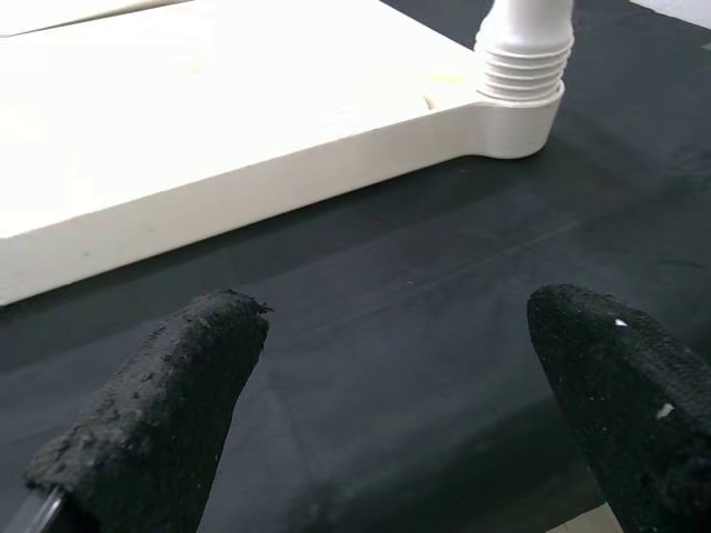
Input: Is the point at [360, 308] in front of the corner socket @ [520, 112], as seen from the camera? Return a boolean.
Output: True
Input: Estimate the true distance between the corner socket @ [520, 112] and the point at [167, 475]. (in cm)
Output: 27
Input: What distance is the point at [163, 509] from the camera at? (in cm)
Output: 6
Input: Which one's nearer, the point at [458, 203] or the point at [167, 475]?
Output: point at [167, 475]
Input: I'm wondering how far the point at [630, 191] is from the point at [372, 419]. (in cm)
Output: 21
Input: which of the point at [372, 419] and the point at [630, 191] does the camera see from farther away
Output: point at [630, 191]
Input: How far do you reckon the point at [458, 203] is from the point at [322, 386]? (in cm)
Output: 14
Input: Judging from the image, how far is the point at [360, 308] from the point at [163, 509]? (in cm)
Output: 16
